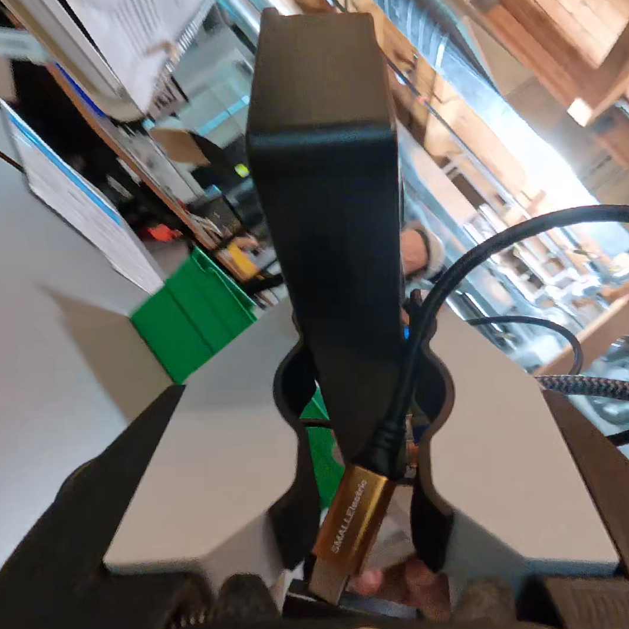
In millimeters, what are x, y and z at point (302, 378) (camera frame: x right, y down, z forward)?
(-2, 14, 105)

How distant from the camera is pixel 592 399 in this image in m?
4.010

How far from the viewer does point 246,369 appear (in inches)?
3.92

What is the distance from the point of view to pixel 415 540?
0.082 meters

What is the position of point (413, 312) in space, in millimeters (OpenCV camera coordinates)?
(25, 0, 116)

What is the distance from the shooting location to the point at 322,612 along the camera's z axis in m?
0.185

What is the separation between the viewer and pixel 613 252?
2.707 metres

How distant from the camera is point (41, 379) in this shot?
0.299m

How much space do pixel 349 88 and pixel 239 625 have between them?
75 millimetres

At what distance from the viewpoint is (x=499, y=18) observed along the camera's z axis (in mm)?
3492

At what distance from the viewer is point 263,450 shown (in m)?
0.080

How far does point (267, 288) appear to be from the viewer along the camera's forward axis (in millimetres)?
4264

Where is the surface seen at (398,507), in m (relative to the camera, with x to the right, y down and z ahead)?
(0.034, 0.077, 0.182)
